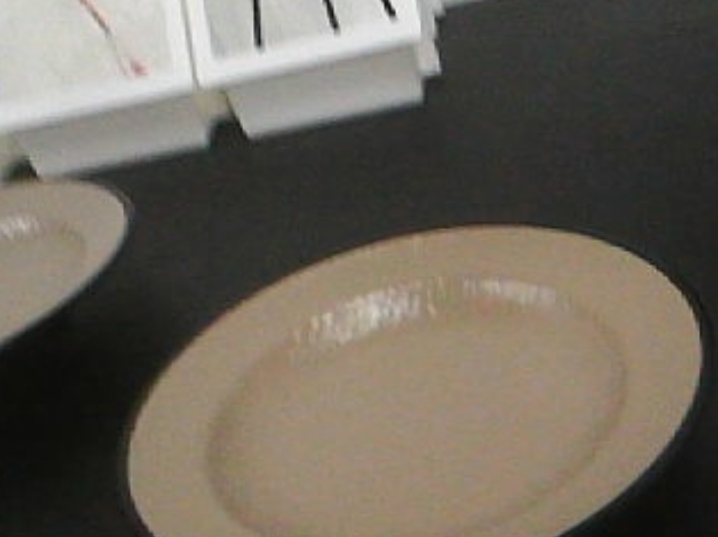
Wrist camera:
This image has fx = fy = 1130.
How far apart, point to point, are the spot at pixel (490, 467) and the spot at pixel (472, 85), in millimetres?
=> 439 mm
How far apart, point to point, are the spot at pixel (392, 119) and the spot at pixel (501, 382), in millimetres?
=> 369 mm
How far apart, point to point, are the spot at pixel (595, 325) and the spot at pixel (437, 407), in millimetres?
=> 68 mm
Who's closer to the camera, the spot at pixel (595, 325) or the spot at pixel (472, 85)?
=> the spot at pixel (595, 325)
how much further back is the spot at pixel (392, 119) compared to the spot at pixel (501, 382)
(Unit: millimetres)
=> 338 mm
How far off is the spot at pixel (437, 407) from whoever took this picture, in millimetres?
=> 432 mm
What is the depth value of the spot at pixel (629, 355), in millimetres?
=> 403 mm
